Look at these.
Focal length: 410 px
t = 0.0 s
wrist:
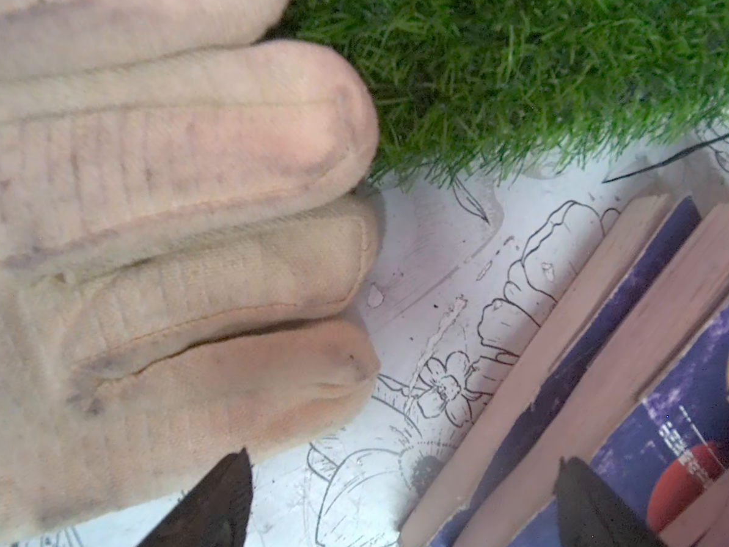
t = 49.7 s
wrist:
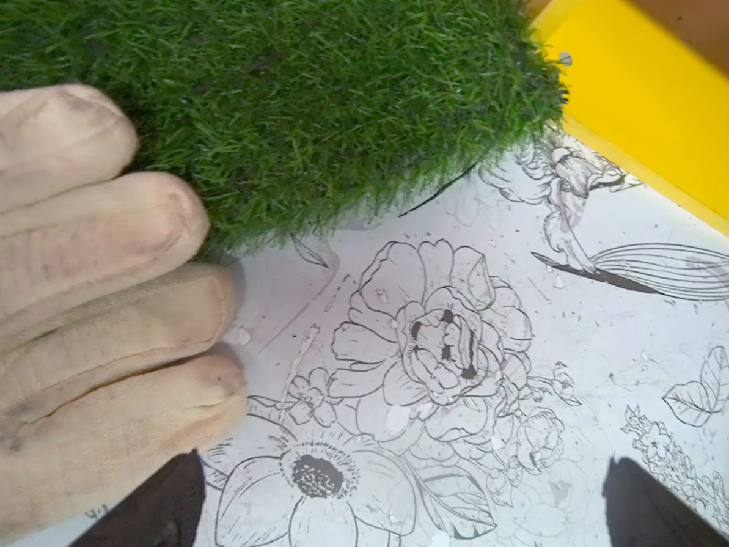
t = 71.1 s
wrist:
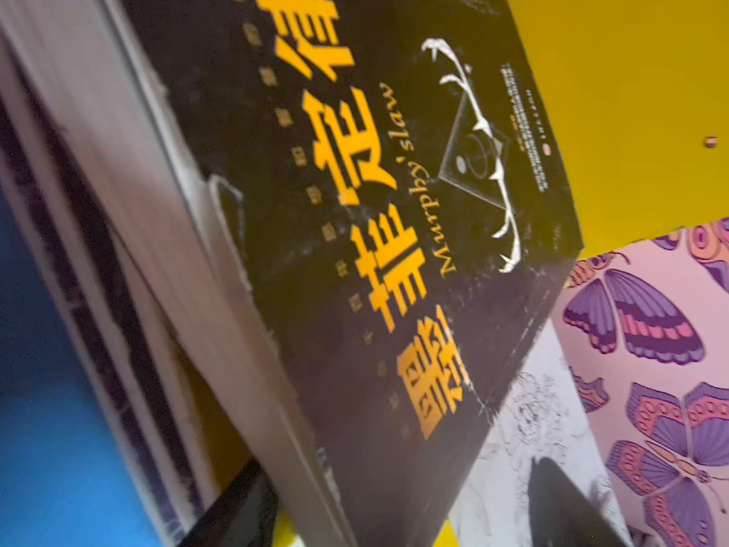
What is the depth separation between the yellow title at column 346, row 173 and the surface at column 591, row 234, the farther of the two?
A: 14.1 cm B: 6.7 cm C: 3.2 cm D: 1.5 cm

A

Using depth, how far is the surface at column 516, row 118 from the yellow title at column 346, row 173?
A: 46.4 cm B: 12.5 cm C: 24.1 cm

B

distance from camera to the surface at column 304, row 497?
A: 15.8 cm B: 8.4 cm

B

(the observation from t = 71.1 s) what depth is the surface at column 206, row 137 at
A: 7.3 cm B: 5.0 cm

A

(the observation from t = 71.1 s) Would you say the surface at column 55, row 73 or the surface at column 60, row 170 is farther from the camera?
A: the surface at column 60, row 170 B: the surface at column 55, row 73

A

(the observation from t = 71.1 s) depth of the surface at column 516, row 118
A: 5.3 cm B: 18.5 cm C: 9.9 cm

B

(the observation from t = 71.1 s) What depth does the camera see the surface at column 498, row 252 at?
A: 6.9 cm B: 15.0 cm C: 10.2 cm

B

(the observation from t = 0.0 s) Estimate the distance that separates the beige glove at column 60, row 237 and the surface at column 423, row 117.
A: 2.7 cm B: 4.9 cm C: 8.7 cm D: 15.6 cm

C

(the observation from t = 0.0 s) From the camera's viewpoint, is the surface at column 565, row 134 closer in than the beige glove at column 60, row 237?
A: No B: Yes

A

